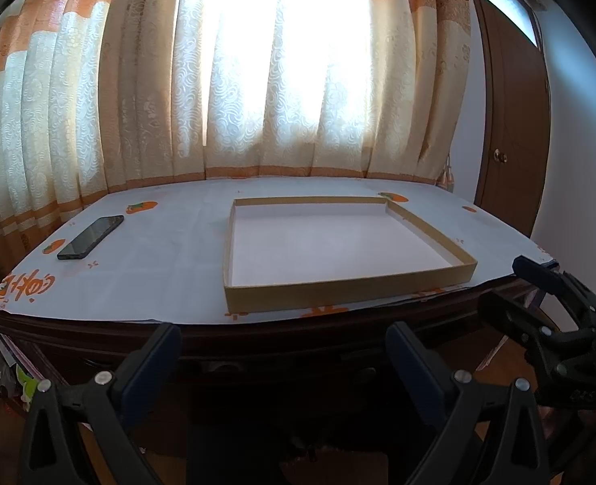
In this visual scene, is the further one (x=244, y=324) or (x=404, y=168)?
(x=404, y=168)

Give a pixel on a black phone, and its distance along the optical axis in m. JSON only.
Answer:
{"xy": [90, 235], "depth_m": 0.322}

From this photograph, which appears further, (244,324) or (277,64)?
(277,64)

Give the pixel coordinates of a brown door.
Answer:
(511, 140)

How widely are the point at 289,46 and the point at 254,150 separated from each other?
0.321 m

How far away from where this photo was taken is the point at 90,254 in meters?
0.282

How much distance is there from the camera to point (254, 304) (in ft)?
0.674

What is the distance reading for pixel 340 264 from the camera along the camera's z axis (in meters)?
0.291

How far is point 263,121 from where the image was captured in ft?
2.006

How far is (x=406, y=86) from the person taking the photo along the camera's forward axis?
1.942 ft

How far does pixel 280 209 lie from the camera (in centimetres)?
42.5

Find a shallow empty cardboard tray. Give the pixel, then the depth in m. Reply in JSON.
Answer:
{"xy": [345, 289], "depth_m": 0.217}

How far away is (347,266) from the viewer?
11.32 inches

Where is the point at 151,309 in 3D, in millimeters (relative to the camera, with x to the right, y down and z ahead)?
(-138, 63, 198)

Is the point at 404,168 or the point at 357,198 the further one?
the point at 404,168

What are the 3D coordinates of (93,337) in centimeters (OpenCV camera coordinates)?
(-20.2, 9.3, 16.8)

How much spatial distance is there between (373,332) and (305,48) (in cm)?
68.1

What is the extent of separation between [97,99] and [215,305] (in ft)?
2.322

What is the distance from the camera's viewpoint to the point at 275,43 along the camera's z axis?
492 mm

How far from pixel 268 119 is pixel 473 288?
0.608m
